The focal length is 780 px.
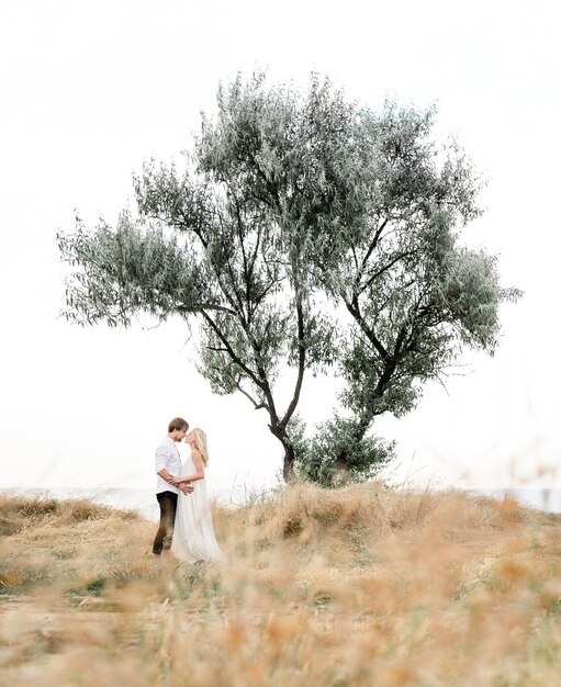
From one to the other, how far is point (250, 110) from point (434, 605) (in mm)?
18554

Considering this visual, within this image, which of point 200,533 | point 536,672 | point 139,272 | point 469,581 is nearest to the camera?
point 536,672

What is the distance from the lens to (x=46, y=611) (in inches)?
94.0

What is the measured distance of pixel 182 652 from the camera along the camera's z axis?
2480 mm

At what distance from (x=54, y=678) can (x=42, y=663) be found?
884 mm

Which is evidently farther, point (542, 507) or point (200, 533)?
point (200, 533)

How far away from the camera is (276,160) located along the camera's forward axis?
62.8 ft

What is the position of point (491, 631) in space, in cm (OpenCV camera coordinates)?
(63, 87, 234)

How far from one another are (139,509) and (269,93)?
10.8m

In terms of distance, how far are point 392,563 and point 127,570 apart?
655cm

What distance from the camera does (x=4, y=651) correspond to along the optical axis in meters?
2.76

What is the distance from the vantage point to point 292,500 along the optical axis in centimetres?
1445

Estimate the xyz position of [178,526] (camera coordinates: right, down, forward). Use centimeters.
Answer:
(-140, 251, 1071)

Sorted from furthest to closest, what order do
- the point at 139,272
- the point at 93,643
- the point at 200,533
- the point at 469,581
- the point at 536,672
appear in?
the point at 139,272 → the point at 200,533 → the point at 469,581 → the point at 536,672 → the point at 93,643

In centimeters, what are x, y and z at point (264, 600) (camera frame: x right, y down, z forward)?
(-5, 75, 228)

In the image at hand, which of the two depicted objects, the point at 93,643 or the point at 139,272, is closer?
the point at 93,643

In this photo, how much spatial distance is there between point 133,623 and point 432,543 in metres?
0.94

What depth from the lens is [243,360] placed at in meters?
20.2

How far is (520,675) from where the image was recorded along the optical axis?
299cm

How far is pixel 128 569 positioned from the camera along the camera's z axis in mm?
8461

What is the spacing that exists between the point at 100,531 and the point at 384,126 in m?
12.6

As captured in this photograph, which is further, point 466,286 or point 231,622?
point 466,286

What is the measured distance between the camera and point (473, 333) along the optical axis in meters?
20.1
